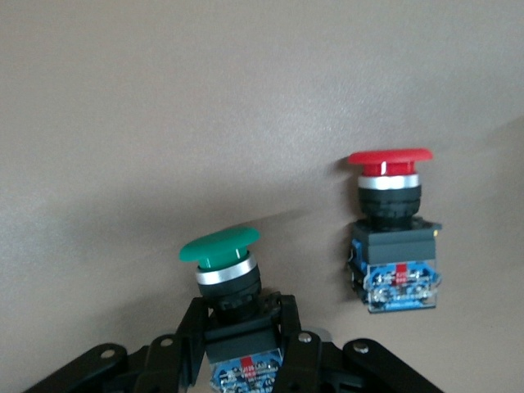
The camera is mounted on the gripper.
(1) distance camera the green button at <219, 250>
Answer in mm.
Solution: 134 millimeters from the camera.
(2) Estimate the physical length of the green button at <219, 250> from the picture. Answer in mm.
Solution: Roughly 34 millimeters.
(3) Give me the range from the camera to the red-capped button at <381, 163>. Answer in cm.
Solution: 13.8 centimeters, roughly.
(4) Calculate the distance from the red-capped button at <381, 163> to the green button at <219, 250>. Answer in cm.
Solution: About 7.9 centimeters apart.
